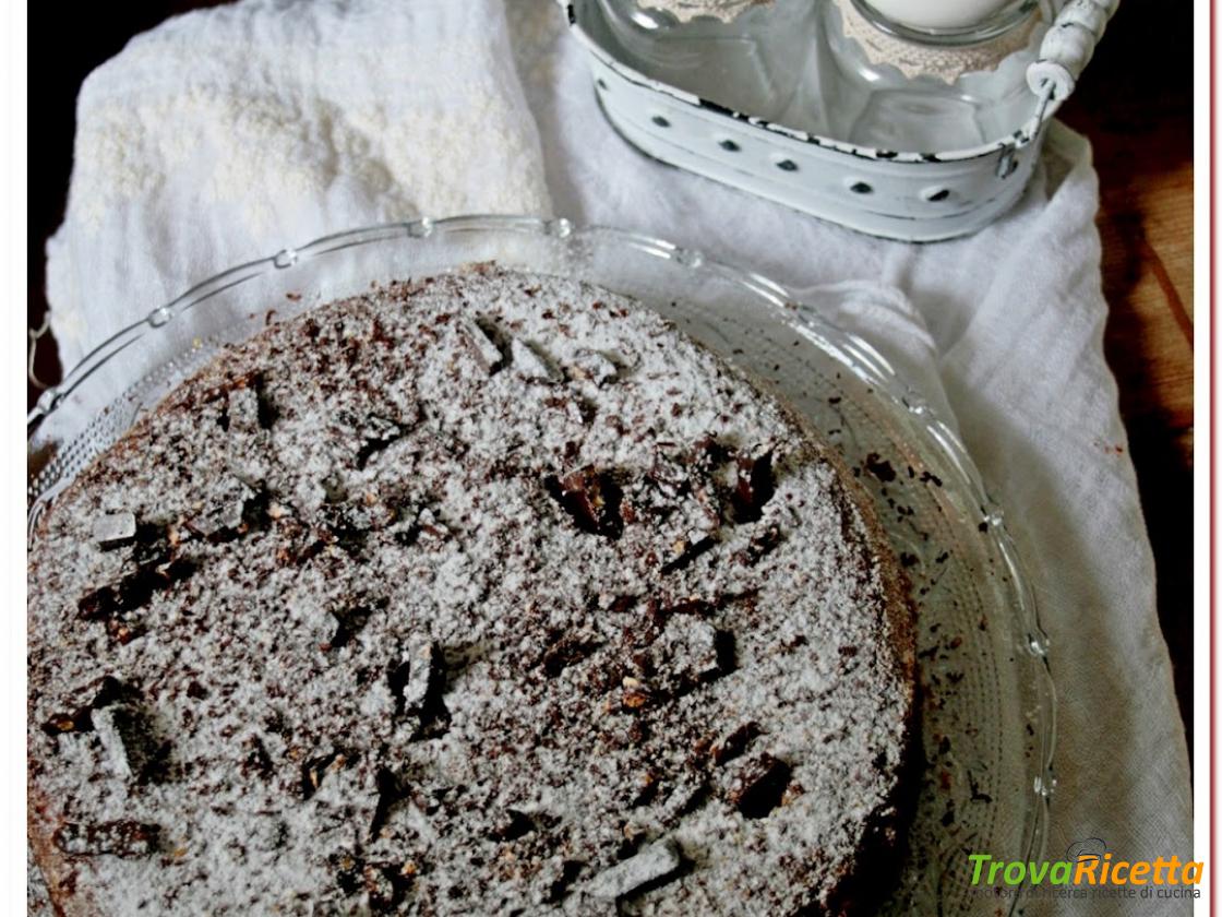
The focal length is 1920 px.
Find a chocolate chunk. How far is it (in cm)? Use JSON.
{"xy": [134, 588], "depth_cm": 47.2}
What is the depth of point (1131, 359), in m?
0.563
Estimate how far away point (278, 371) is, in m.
0.498
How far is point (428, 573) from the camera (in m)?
0.475
